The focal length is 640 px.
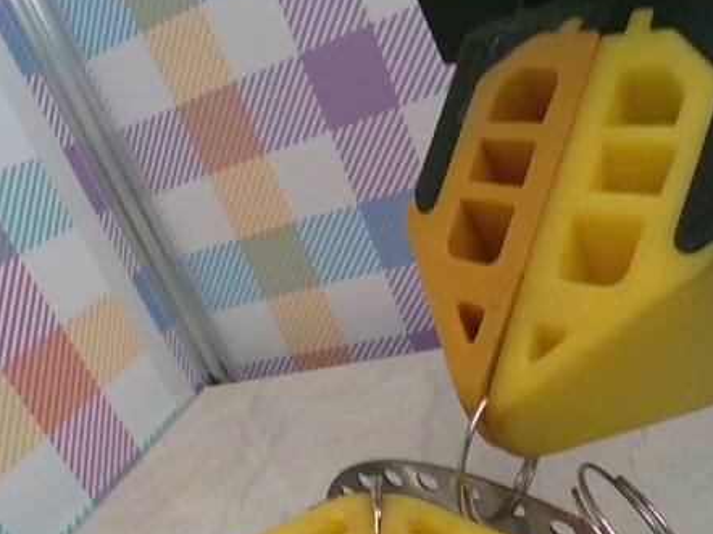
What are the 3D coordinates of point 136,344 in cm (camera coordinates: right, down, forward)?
(-28.1, 9.9, 81.2)

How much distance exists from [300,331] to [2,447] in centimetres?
37.1

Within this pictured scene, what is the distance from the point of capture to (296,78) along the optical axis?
713 mm

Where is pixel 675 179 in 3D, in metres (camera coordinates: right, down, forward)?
(0.042, -0.011, 0.082)

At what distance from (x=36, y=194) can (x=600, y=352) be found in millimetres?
772

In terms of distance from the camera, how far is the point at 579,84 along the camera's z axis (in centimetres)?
9.6

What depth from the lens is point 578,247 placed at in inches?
3.60

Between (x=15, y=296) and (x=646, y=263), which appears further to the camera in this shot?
(x=15, y=296)

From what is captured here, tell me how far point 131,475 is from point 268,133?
417mm

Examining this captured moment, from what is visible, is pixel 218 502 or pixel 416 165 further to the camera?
pixel 416 165

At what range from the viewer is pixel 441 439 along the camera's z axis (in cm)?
53.8

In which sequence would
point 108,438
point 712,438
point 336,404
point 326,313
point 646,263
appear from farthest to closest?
1. point 326,313
2. point 108,438
3. point 336,404
4. point 712,438
5. point 646,263

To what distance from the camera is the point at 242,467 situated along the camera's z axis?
0.616 meters

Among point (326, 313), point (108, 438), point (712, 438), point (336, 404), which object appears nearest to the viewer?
point (712, 438)

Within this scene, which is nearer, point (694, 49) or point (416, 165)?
point (694, 49)

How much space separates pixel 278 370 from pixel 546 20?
823 millimetres

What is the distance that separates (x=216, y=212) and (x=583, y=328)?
0.769 m

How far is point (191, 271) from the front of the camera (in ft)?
2.859

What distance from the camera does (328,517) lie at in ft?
0.266

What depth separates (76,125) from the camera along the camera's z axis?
0.798 metres

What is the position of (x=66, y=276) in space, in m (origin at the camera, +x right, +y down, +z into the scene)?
(-0.337, 0.012, 0.745)

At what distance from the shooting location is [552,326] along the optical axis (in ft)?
0.285
